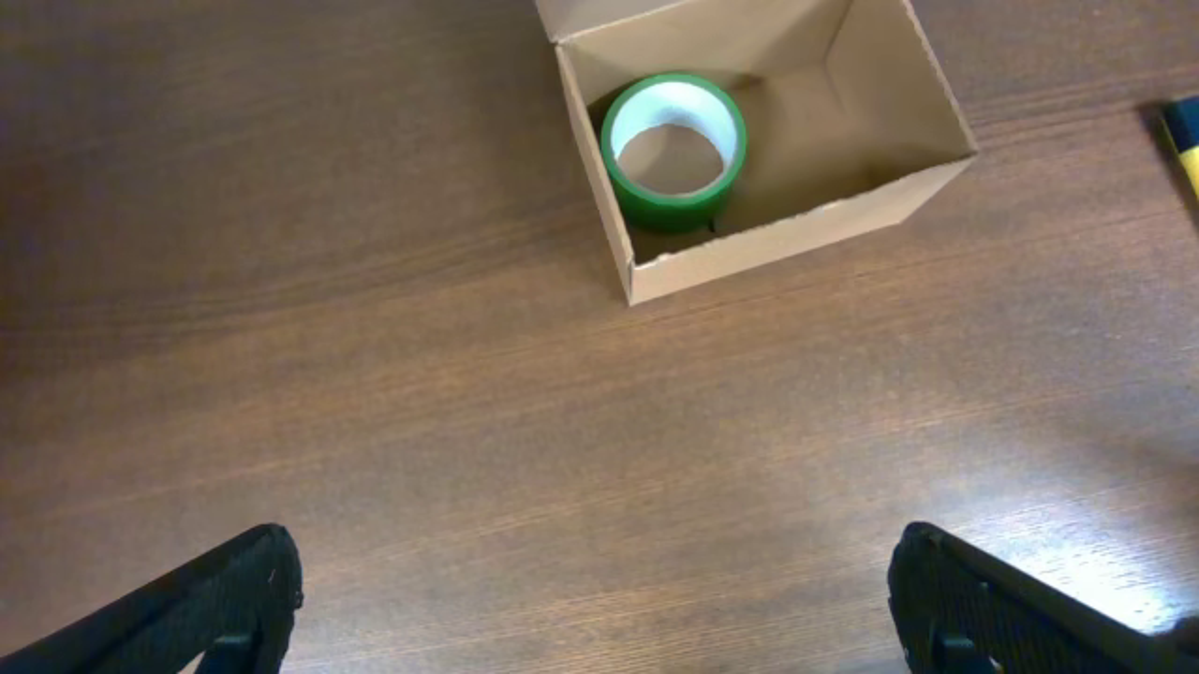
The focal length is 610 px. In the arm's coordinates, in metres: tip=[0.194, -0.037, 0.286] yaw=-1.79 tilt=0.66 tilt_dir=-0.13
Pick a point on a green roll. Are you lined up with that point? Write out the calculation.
Green roll: at (677, 100)
Going straight down, the gripper lands at: (630, 484)
Offset right in the image ≈ 0.031 m
Offset up in the image ≈ 0.244 m
Image right, in the arm's axes = (cos(yaw), sin(yaw)) = (cos(-1.79), sin(-1.79)) = (-0.217, -0.976)
Image up, in the arm's axes = (-sin(yaw), cos(yaw)) = (0.976, -0.217)
Move = offset right * image right + offset up * image up = 0.031 * (-0.217, -0.976) + 0.244 * (0.976, -0.217) = (0.231, -0.083) m
New position = tip + move = (0.194, -0.037) + (0.231, -0.083) = (0.425, -0.120) m
Distance to move = sqrt(0.231^2 + (-0.083)^2) = 0.245 m
Lined up (within 0.02 m)? 0.245 >= 0.02, so no
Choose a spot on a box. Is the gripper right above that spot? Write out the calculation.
Box: at (821, 64)
Going straight down, the gripper lands at: (630, 484)
Offset right in the image ≈ 0.138 m
Offset up in the image ≈ 0.297 m
Image right, in the arm's axes = (cos(yaw), sin(yaw)) = (cos(-1.79), sin(-1.79)) = (-0.217, -0.976)
Image up, in the arm's axes = (-sin(yaw), cos(yaw)) = (0.976, -0.217)
Move = offset right * image right + offset up * image up = 0.138 * (-0.217, -0.976) + 0.297 * (0.976, -0.217) = (0.260, -0.199) m
New position = tip + move = (0.194, -0.037) + (0.260, -0.199) = (0.454, -0.236) m
Distance to move = sqrt(0.260^2 + (-0.199)^2) = 0.327 m
Lined up (within 0.02 m)? 0.327 >= 0.02, so no
